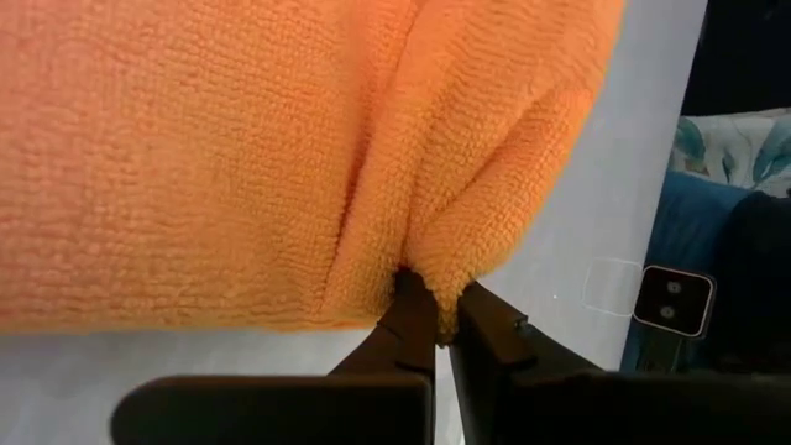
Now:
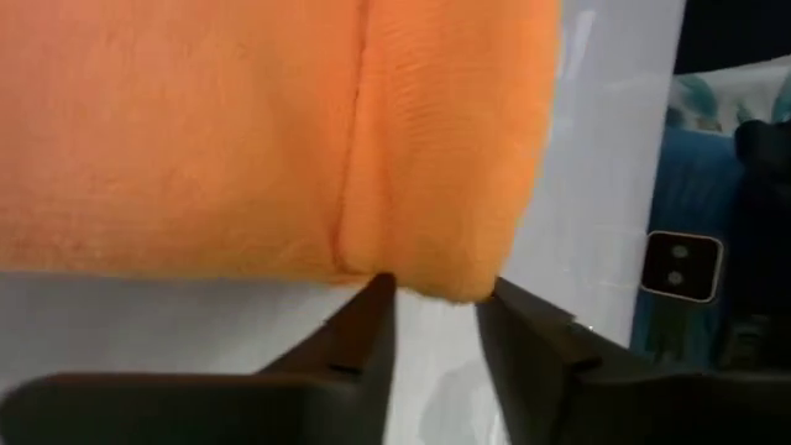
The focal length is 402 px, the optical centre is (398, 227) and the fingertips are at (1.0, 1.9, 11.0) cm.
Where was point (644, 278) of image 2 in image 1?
[637, 308]
